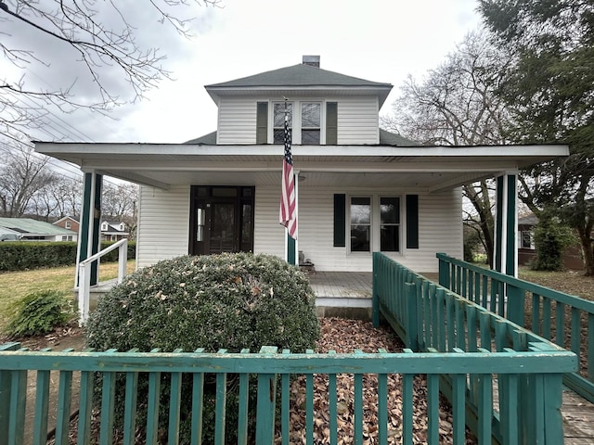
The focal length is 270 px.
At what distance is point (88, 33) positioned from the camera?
11.1 ft

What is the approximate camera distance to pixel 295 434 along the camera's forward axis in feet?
6.74

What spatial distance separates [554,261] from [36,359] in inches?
687

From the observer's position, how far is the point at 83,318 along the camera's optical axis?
13.8 feet

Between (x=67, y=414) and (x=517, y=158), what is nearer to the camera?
(x=67, y=414)

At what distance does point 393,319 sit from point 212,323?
104 inches

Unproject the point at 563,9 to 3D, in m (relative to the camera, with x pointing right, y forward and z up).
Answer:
(5.42, 5.57, 4.33)

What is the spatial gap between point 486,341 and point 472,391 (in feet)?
1.40

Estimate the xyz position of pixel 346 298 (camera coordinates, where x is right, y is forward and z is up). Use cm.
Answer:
(86, 473, -131)

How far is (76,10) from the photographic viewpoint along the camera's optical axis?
10.5 feet

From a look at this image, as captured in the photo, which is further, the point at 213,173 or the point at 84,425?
the point at 213,173

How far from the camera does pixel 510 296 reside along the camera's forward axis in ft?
10.3

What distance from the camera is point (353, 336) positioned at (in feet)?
13.4

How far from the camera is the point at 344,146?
468cm

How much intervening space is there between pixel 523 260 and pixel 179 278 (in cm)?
2224

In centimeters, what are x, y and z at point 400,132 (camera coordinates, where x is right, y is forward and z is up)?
(558, 1478, 488)

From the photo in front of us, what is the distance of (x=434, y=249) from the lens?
7570mm

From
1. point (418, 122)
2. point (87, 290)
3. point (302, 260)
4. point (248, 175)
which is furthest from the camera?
point (418, 122)

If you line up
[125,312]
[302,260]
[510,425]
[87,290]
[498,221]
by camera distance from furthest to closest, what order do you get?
1. [302,260]
2. [498,221]
3. [87,290]
4. [125,312]
5. [510,425]

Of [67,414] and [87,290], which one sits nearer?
[67,414]

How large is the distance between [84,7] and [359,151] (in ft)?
13.4

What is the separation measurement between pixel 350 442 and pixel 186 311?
155cm

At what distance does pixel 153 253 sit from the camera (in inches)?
307
